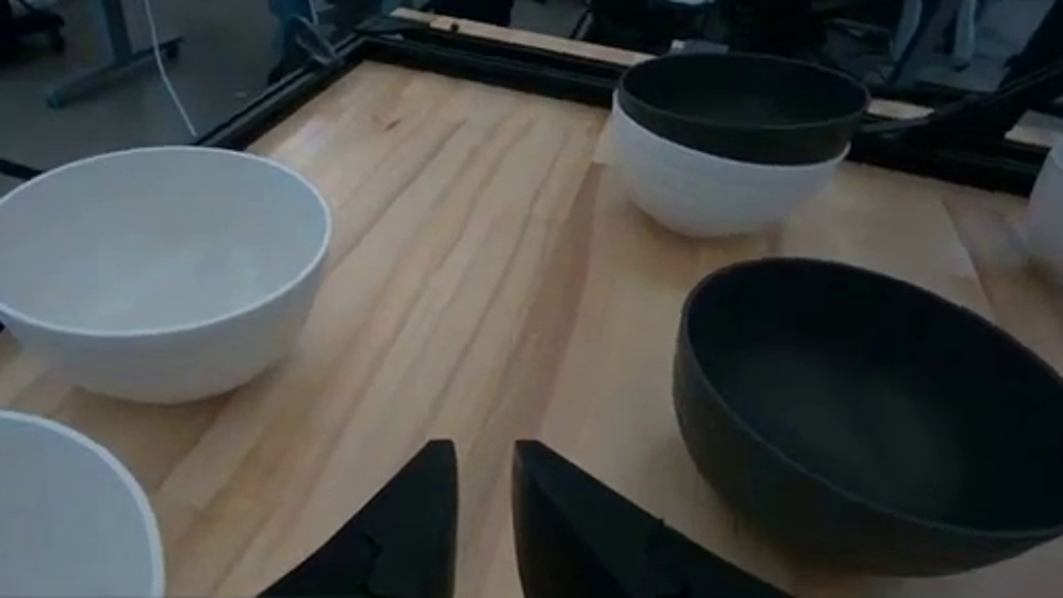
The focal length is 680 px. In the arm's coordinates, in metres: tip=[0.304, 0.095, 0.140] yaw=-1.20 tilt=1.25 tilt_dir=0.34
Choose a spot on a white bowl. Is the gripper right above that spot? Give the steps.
White bowl: at (146, 258)
Going straight down, the gripper lands: below the picture
Offset right in the picture ≈ -0.154 m
Offset up in the picture ≈ 0.234 m
Picture right, in the arm's axes = (cos(yaw), sin(yaw)) = (cos(-1.20), sin(-1.20)) = (0.362, -0.932)
Picture up, in the arm's axes = (-sin(yaw), cos(yaw)) = (0.932, 0.362)
Move = offset right * picture right + offset up * picture up = -0.154 * (0.362, -0.932) + 0.234 * (0.932, 0.362) = (0.162, 0.228) m
New position = tip + move = (0.304, 0.095) + (0.162, 0.228) = (0.466, 0.323) m
Distance to move = sqrt(0.162^2 + 0.228^2) = 0.280 m
Lined up (within 0.02 m)? 0.280 >= 0.02, so no
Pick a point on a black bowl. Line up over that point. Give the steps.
Black bowl: at (889, 435)
Going straight down, the gripper lands: below the picture
Offset right in the picture ≈ 0.209 m
Offset up in the picture ≈ 0.146 m
Picture right, in the arm's axes = (cos(yaw), sin(yaw)) = (cos(-1.20), sin(-1.20)) = (0.362, -0.932)
Picture up, in the arm's axes = (-sin(yaw), cos(yaw)) = (0.932, 0.362)
Move = offset right * picture right + offset up * picture up = 0.209 * (0.362, -0.932) + 0.146 * (0.932, 0.362) = (0.212, -0.142) m
New position = tip + move = (0.304, 0.095) + (0.212, -0.142) = (0.516, -0.047) m
Distance to move = sqrt(0.212^2 + (-0.142)^2) = 0.255 m
Already lined up (within 0.02 m)? 0.255 >= 0.02, so no
